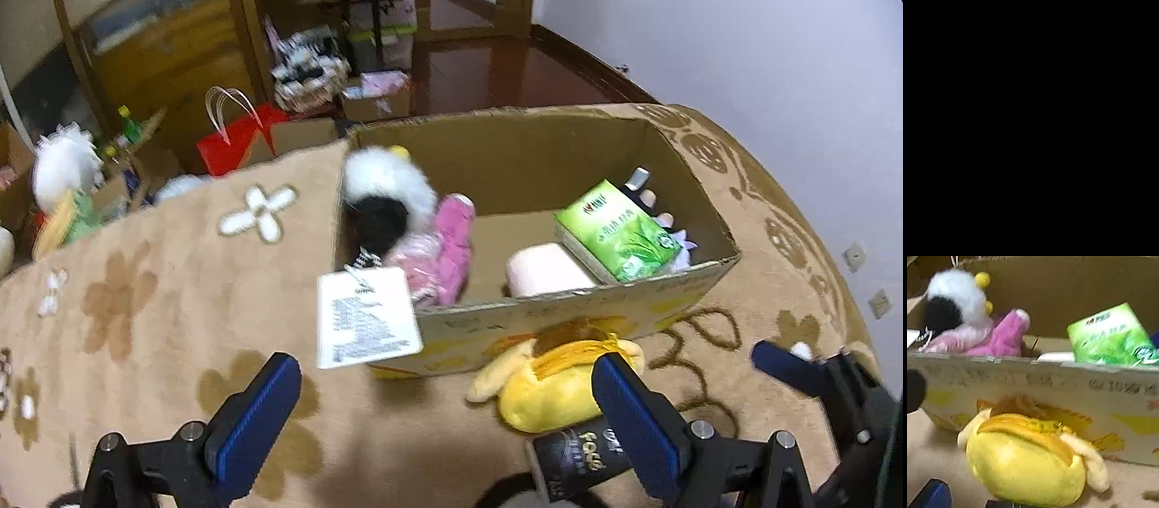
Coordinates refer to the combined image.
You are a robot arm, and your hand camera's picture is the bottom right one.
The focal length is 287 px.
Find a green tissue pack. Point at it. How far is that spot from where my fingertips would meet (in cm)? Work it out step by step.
Where the fingertips would meet: pixel (1073, 478), depth ≈ 12.9 cm
Green tissue pack: pixel (1110, 336), depth ≈ 18.9 cm
Forward = object depth - fingertip depth = 18.9 - 12.9 = 6.0 cm
Right of the fingertips ≈ 2.5 cm
Down from the fingertips ≈ -8.0 cm
Distance = √(forward² + right² + down²) = √(6.0² + 2.5² + (-8.0)²) = 10.3 cm
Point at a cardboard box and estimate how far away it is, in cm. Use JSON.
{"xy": [1073, 389], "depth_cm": 16.3}
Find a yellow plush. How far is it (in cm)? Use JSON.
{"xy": [1026, 459], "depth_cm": 17.2}
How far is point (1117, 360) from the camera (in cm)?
17.4
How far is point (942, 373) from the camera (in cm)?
18.2
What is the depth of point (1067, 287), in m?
0.267
